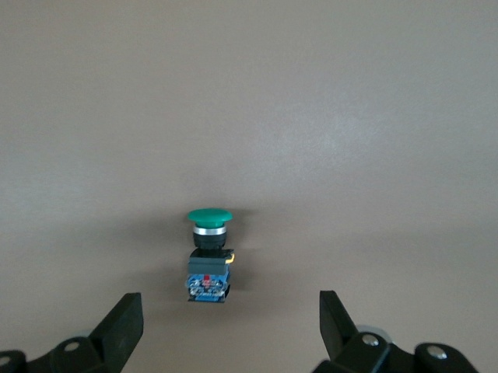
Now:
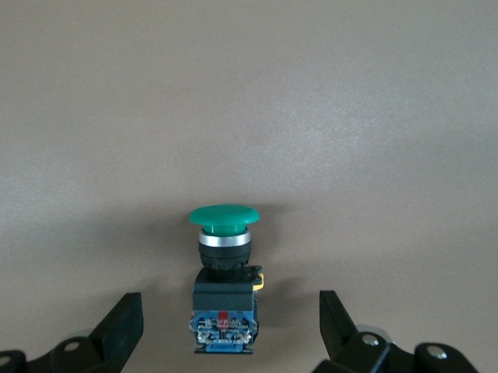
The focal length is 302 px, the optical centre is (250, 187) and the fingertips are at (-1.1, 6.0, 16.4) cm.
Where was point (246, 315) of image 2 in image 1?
[221, 278]
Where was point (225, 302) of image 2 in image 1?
[208, 269]
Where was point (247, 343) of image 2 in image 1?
[221, 296]
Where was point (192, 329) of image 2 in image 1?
[187, 286]
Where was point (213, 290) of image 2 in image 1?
[201, 262]
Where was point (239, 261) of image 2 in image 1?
[217, 244]
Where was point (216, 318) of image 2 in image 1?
[202, 279]
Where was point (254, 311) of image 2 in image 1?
[228, 276]
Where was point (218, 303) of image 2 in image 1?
[204, 270]
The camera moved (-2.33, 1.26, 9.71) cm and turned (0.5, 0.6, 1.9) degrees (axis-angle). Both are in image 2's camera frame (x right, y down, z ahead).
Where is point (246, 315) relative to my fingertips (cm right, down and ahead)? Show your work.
Match in image 1: (221, 278)
Lens distortion: small
With the camera's turn undone = (221, 278) rotated by (-0.5, -0.6, -1.9) degrees = (221, 282)
Parallax in y = 282 - 315 = -33 px
Pixels from centre = 282 - 187 = 95 px
Depth = (focal length * move down - pixels from centre * move ahead) / parallax = (302 * 1.26 - 95 * 9.71) / (-33) = (380.52 - 922.45) / (-33) = -541.93 / (-33) = 16.4 cm
Right of the camera = (x - centre x) * depth / focal length = (246 - 250) * 16.4 / 302 = -0.2 cm
Down from the camera = (y - centre y) * depth / focal length = (315 - 187) * 16.4 / 302 = 7.0 cm
Offset = (right, down, depth) - fingertips = (-0.2, 7.0, 16.4) - (-1.1, 6.0, 16.4) = (0.9, 1.0, 0.0) cm
Between the fingers? maybe
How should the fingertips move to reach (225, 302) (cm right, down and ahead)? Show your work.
Match in image 1: (208, 269)
Lens distortion: small
With the camera's turn undone = (208, 269) rotated by (-0.5, -0.6, -1.9) degrees = (207, 273)
Parallax in y = 273 - 302 = -29 px
Pixels from centre = 273 - 187 = 86 px
Depth = (focal length * move down - pixels from centre * move ahead) / parallax = (302 * 1.26 - 86 * 9.71) / (-29) = (380.52 - 835.06) / (-29) = -454.54 / (-29) = 15.7 cm
Right of the camera = (x - centre x) * depth / focal length = (225 - 250) * 15.7 / 302 = -1.3 cm
Down from the camera = (y - centre y) * depth / focal length = (302 - 187) * 15.7 / 302 = 6.0 cm
Offset = (right, down, depth) - fingertips = (-1.3, 6.0, 15.7) - (-1.1, 6.0, 16.4) = (-0.2, 0.0, -0.7) cm
Between the fingers? yes
